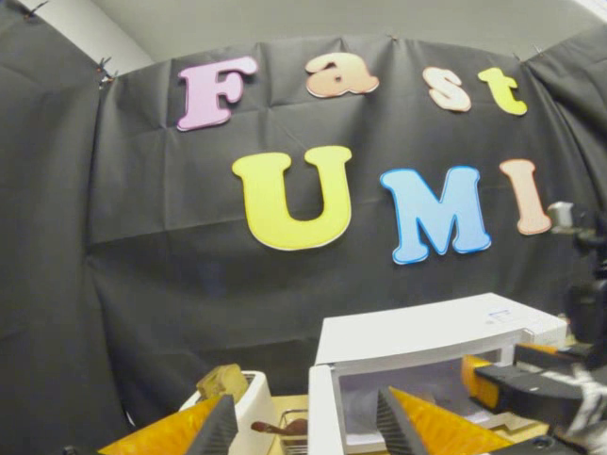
I'd like the distance from the camera to the spot at (154, 268). Use cm. Tell me briefly.
Close to 76.2 centimeters.
Please tell me the depth of the spot at (272, 84) as seen from the camera. Use cm. Tell me briefly.
About 97.5 centimeters.
Find the depth of the spot at (310, 425). Use cm. Tell me briefly.
Roughly 24.7 centimeters.
Camera-to-spot at (429, 83) range? Use cm. Answer in a sentence.
It's roughly 97.2 centimeters from the lens.
Distance of the spot at (242, 293) from the lens? Use cm. Tell me briefly.
Roughly 78.4 centimeters.
What's the depth of the spot at (348, 441) in this frame? Use cm. Answer in a sentence.
It's 43.3 centimeters away.
Estimate depth: the spot at (53, 286). Use cm. Answer in a sentence.
It's 55.8 centimeters away.
Between the spot at (154, 268) and the spot at (348, 441), how far is it? Use cm. Tell me briefly.
Just about 69.4 centimeters.
